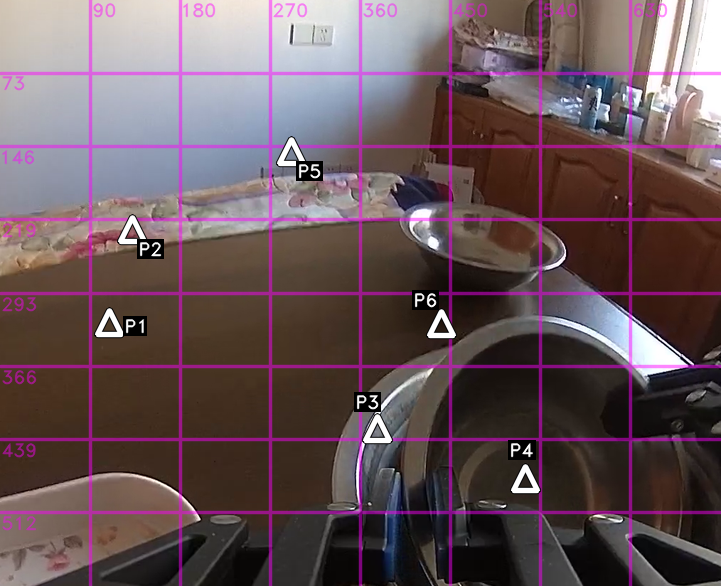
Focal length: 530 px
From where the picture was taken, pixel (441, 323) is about three hundred forty-four millimetres away.
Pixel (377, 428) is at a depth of one hundred sixty millimetres.
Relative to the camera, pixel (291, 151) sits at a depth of two thousand fifty-two millimetres.
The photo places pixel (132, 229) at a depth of one thousand ninety-nine millimetres.
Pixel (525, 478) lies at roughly one hundred eighty-two millimetres from the camera.
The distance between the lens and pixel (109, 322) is three hundred eighteen millimetres.
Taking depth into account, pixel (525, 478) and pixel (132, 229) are one thousand one hundred two millimetres apart.
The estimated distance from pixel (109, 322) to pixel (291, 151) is one thousand eight hundred thirty-one millimetres.
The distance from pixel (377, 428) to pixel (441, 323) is one hundred ninety-one millimetres.
